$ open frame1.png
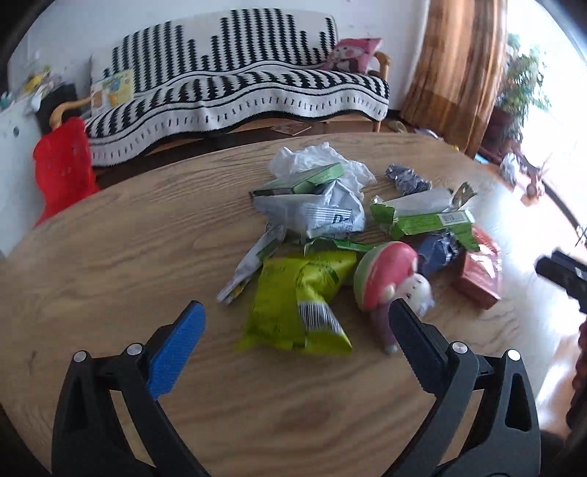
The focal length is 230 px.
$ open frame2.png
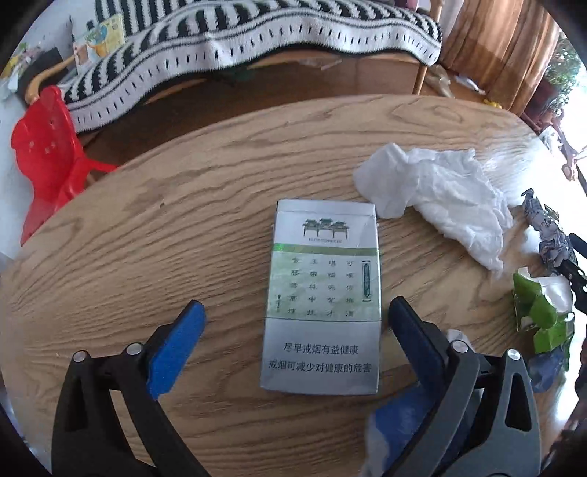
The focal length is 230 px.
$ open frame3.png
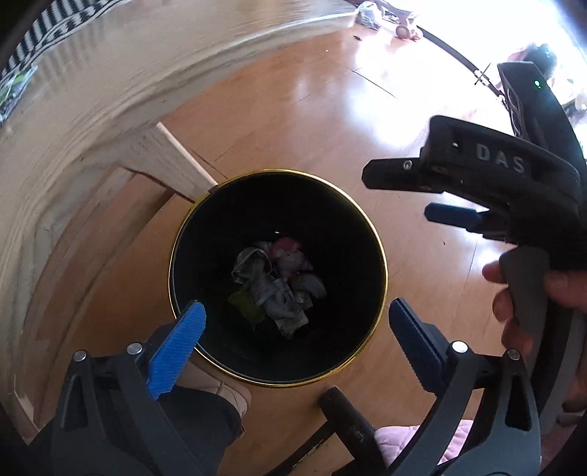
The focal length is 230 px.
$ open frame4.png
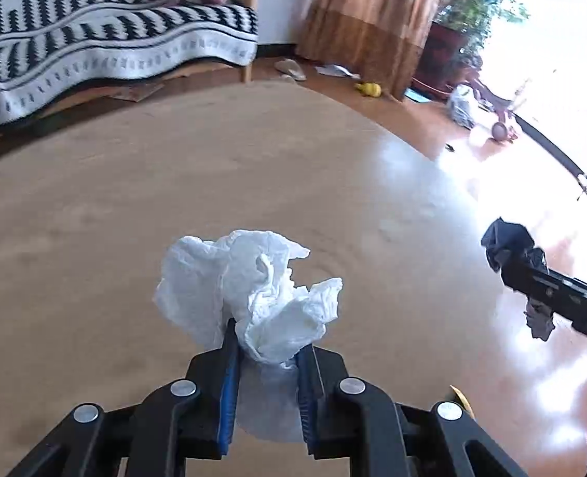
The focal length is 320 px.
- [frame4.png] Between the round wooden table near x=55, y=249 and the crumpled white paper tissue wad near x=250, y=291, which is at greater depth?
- The round wooden table.
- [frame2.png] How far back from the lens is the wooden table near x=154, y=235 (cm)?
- Around 13.2 cm.
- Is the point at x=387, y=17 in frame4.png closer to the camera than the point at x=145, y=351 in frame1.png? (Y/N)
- N.
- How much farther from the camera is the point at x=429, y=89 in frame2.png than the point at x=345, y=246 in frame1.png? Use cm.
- 84.3 cm.
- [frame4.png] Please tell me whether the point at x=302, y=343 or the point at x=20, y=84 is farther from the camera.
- The point at x=20, y=84.
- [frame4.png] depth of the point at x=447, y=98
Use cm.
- Around 210.3 cm.
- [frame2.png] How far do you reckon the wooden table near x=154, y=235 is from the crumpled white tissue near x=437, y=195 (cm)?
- Around 18.4 cm.
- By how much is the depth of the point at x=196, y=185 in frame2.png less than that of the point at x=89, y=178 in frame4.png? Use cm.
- 15.1 cm.
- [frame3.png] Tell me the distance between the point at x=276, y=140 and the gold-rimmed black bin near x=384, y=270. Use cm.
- Around 50.4 cm.
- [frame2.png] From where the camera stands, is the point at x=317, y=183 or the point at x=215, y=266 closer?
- The point at x=215, y=266.
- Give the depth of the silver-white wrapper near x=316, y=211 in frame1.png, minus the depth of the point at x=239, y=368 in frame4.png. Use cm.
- 6.7 cm.
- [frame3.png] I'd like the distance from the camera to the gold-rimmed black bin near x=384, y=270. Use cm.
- Around 24.0 cm.
